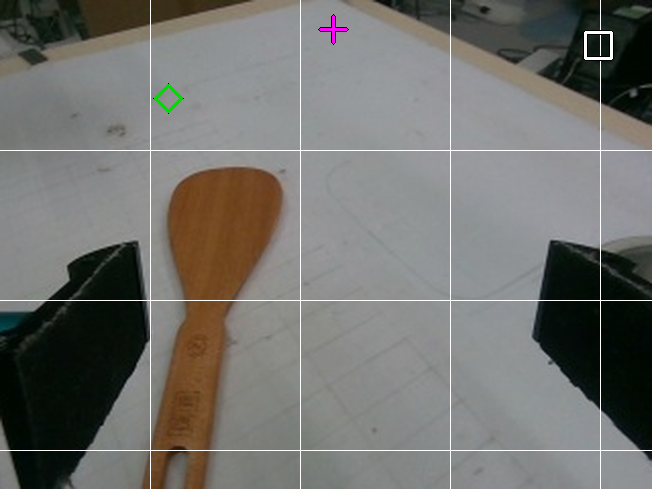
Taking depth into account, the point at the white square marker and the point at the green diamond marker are 1.447 m apart.
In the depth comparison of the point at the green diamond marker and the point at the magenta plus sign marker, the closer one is the point at the green diamond marker.
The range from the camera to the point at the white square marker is 1.381 m.
